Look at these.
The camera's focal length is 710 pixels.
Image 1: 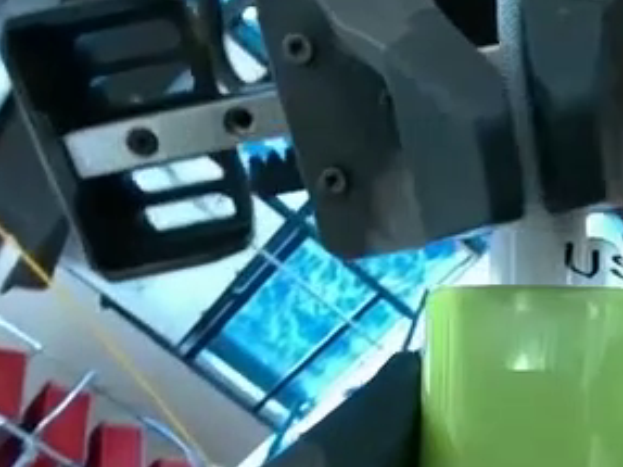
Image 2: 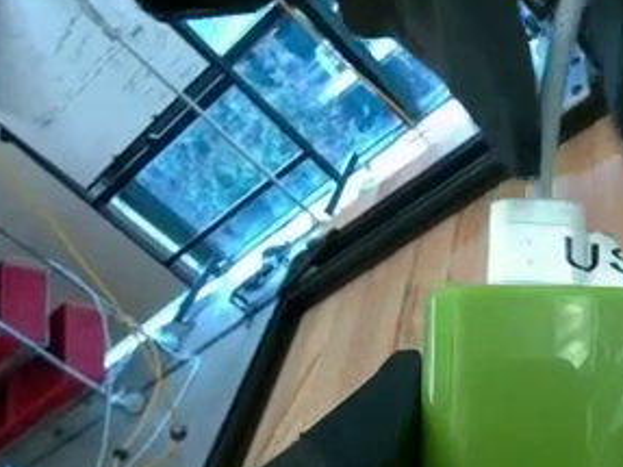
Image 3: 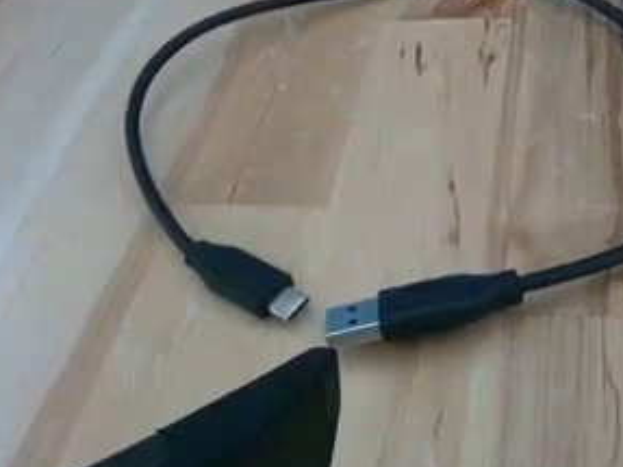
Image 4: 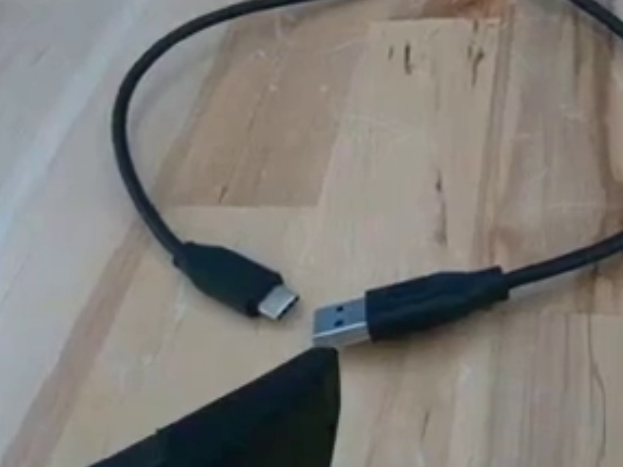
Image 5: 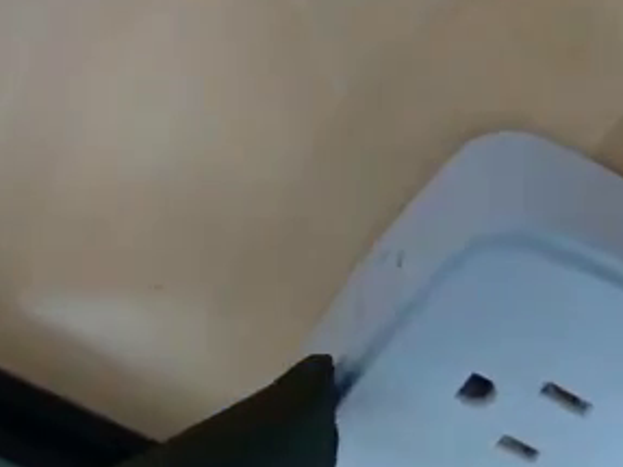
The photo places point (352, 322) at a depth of 10.9 centimeters.
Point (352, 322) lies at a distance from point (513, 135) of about 4.1 centimeters.
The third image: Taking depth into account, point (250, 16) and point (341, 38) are 3.9 centimeters apart.
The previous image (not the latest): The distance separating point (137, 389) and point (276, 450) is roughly 9.9 centimeters.
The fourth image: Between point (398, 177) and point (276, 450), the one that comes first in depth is point (276, 450).
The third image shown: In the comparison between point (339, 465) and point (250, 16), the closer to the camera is point (339, 465).
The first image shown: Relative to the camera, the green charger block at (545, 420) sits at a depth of 8.0 centimeters.
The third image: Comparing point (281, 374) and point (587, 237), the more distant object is point (587, 237).
